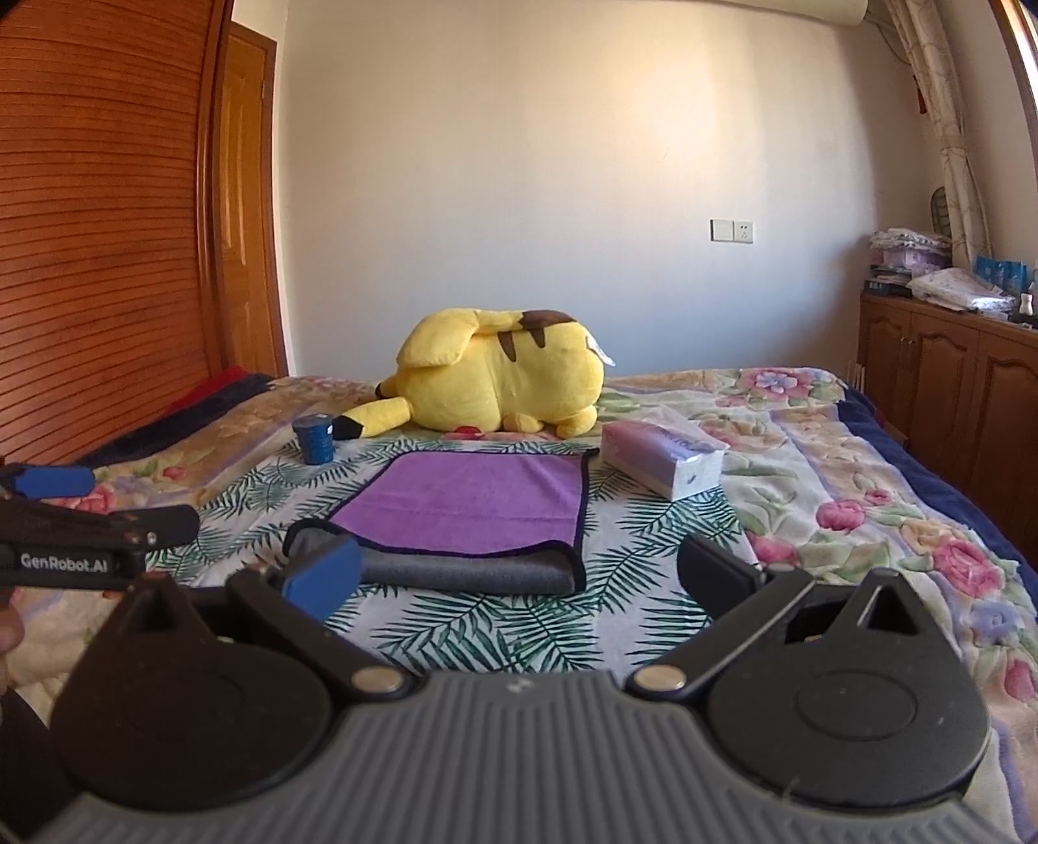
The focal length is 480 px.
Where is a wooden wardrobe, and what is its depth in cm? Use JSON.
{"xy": [153, 344], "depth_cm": 79.6}
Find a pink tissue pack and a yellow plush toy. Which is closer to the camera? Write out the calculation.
Pink tissue pack: pixel (661, 449), depth ≈ 56.4 cm
Yellow plush toy: pixel (488, 371), depth ≈ 85.4 cm
Compare the depths: 56.4 < 85.4
Answer: pink tissue pack
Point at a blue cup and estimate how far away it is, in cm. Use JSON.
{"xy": [311, 429], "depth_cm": 67.7}
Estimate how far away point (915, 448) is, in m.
1.22
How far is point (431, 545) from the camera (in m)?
0.48
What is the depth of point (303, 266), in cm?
192.0
